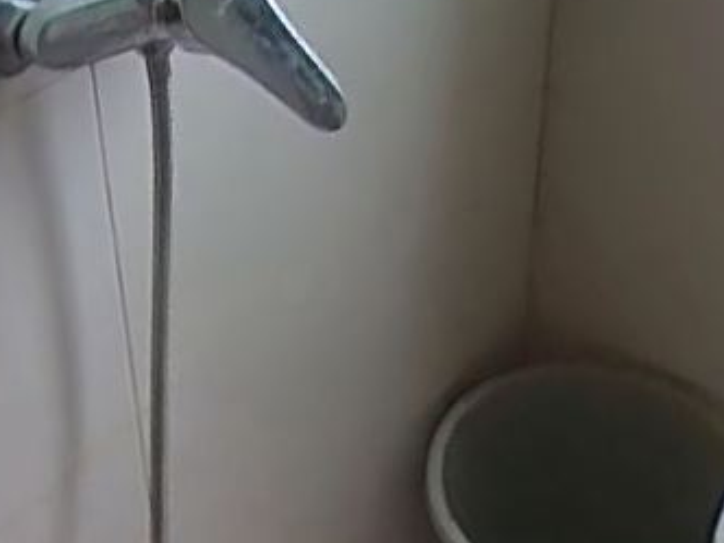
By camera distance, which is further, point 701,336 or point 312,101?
point 701,336

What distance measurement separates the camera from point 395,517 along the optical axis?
128.6cm

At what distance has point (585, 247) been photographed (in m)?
1.28

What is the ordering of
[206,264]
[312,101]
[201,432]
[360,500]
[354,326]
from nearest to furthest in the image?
[312,101]
[206,264]
[201,432]
[354,326]
[360,500]

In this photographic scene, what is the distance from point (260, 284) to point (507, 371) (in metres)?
0.43

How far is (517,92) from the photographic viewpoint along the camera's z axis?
1.25 meters

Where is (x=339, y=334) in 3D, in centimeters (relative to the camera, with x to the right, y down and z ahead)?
(-2.0, 5.3, 110.3)

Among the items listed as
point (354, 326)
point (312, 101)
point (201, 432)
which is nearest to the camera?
point (312, 101)

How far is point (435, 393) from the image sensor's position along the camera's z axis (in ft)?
4.20

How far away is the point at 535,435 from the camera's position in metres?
1.25

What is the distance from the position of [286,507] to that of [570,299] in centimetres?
35.8

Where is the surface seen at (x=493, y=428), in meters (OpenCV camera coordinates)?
(0.122, 0.148, 1.267)

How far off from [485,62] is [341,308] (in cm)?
29.2

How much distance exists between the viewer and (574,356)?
132.9 centimetres

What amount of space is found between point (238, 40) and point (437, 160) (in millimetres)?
630

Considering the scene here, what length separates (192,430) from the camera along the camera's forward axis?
3.177 feet

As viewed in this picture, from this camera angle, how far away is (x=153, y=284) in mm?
837

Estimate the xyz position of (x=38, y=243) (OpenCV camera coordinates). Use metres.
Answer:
(-0.198, -0.017, 0.780)

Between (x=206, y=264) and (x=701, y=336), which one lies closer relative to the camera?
(x=206, y=264)

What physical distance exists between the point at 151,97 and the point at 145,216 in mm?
101

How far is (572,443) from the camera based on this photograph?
49.02 inches

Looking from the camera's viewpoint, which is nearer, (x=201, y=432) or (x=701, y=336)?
(x=201, y=432)

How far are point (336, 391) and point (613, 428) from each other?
26.8 cm
